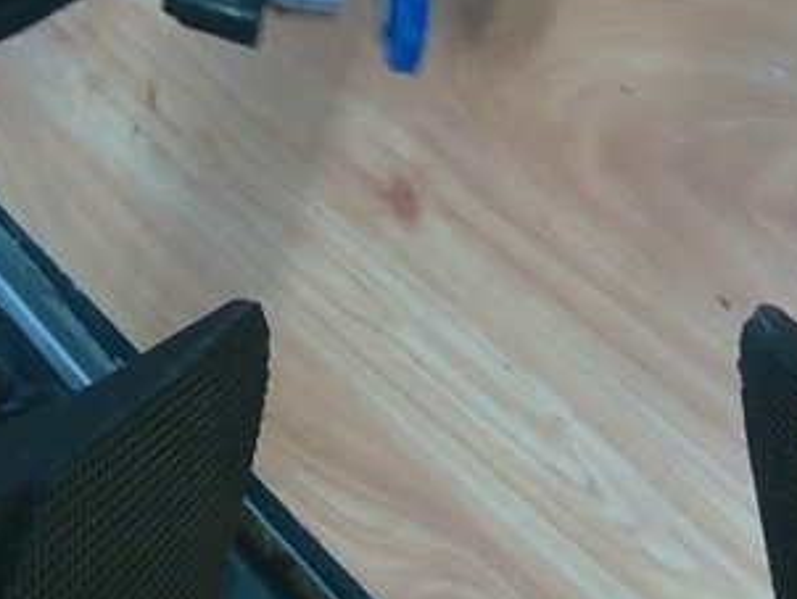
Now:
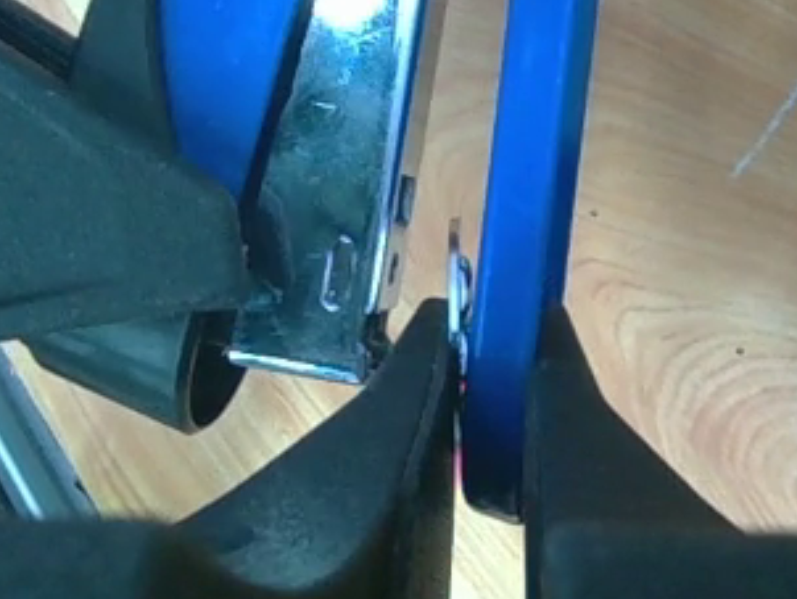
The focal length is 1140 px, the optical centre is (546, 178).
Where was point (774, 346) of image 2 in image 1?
[646, 82]
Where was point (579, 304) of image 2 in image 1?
[521, 93]
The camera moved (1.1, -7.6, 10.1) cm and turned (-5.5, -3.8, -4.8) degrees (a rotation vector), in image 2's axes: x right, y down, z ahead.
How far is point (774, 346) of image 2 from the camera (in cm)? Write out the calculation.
Same point in image 1: (646, 82)
Lens distortion: small
With the camera's turn undone = (646, 82) rotated by (5.5, 3.8, 4.8) degrees = (737, -18)
Disparity in y = -18 - 346 = -364 px
Pixels from centre = -18 - 178 = -196 px
Depth = (focal length * move down - pixels from centre * move ahead) / disparity = (1140 * (-7.6) - (-196) * 10.1) / (-364) = (-8664 - (-1979.6)) / (-364) = -6684.4 / (-364) = 18.4 cm
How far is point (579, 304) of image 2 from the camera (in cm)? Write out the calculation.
Same point in image 1: (521, 93)
Lens distortion: small
With the camera's turn undone = (521, 93) rotated by (5.5, 3.8, 4.8) degrees = (609, -17)
Disparity in y = -17 - 304 = -321 px
Pixels from centre = -17 - 178 = -195 px
Depth = (focal length * move down - pixels from centre * move ahead) / disparity = (1140 * (-7.6) - (-195) * 10.1) / (-321) = (-8664 - (-1969.5)) / (-321) = -6694.5 / (-321) = 20.9 cm
